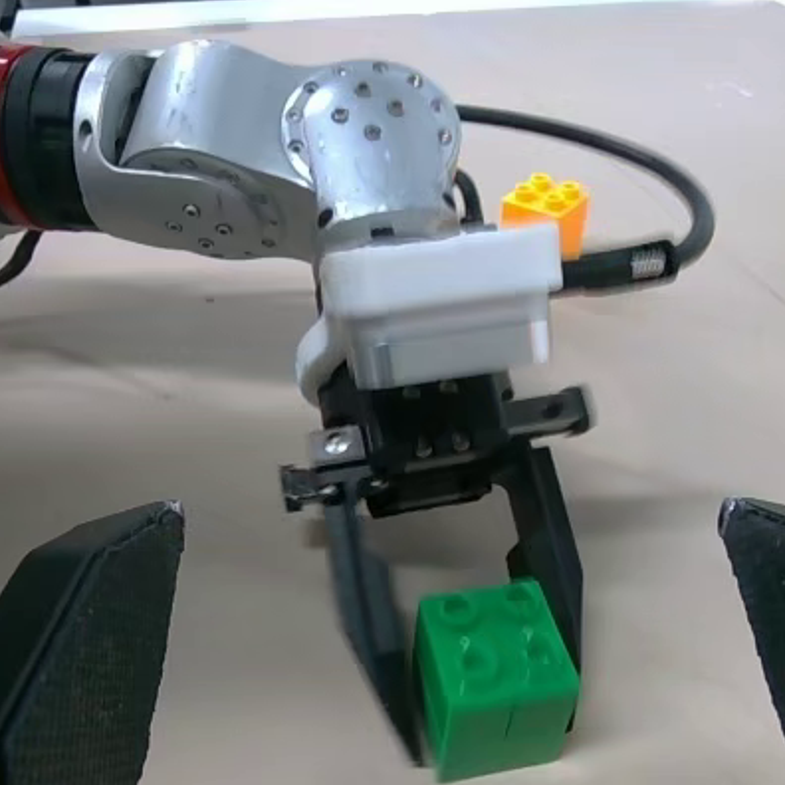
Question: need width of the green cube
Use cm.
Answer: 3.6 cm

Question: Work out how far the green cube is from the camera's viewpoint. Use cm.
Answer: 17.8 cm

